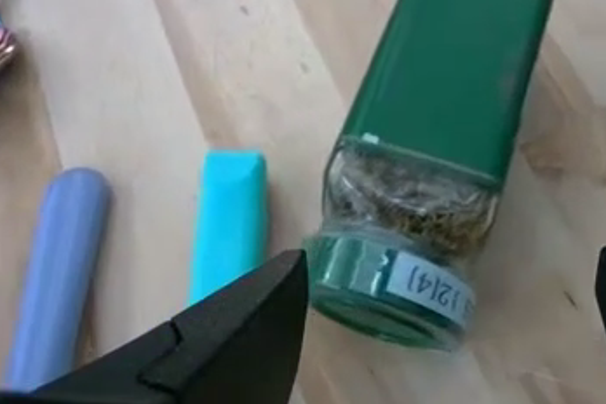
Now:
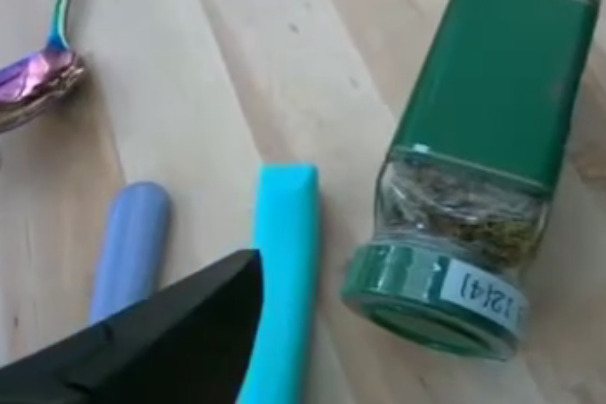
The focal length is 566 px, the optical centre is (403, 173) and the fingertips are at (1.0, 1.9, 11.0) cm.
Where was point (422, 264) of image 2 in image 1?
[370, 257]
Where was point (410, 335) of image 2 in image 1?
[357, 326]
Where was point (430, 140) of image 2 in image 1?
[381, 130]
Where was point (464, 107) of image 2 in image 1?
[415, 97]
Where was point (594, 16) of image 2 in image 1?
[548, 8]
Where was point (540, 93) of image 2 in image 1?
[492, 85]
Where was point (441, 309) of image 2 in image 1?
[389, 302]
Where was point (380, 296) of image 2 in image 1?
[328, 290]
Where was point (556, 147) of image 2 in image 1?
[506, 139]
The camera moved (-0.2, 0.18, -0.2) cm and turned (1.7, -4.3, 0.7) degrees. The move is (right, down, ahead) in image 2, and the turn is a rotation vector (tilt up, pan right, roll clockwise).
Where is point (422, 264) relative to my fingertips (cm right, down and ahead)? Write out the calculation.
Match in image 1: (370, 257)
Lens distortion: small
Without the rotation = (370, 257) rotated by (-1.7, 4.3, -0.7) degrees = (414, 274)
Parallax in y = 274 − 264 = 10 px
Pixels from centre = 274 − 173 = 101 px
Depth = (focal length × move down − pixels from centre × move ahead) ÷ parallax = (566 × 0.18 − 101 × (-0.2)) ÷ 10 = (101.88 − (-20.2)) ÷ 10 = 122.08 ÷ 10 = 12.2 cm
Right of the camera = (x − centre x) × depth ÷ focal length = (422 − 403) × 12.2 ÷ 566 = 0.4 cm
Down from the camera = (y − centre y) × depth ÷ focal length = (264 − 173) × 12.2 ÷ 566 = 2.0 cm
From the fingertips = (right, down, depth) − fingertips = (0.4, 2.0, 12.2) − (1.0, 1.9, 11.0) = (-0.6, 0.1, 1.2) cm
Would the fingertips close on that exact spot? maybe
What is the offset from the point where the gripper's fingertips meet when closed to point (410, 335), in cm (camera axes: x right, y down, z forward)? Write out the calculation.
Match in image 1: (357, 326)
Lens distortion: small
Without the rotation = (357, 326) rotated by (-1.7, 4.3, -0.7) degrees = (401, 344)
Parallax in x = 401 − 410 = -9 px, too small to triangulate
Depth by eye ≈ 15.0 cm
Right of the camera = (x − centre x) × depth ÷ focal length = (410 − 403) × 15.0 ÷ 566 = 0.2 cm
Down from the camera = (y − centre y) × depth ÷ focal length = (335 − 173) × 15.0 ÷ 566 = 4.3 cm
From the fingertips = (right, down, depth) − fingertips = (0.2, 4.3, 15.0) − (1.0, 1.9, 11.0) = (-0.8, 2.4, 4.0) cm
Would the fingertips close on that exact spot? no
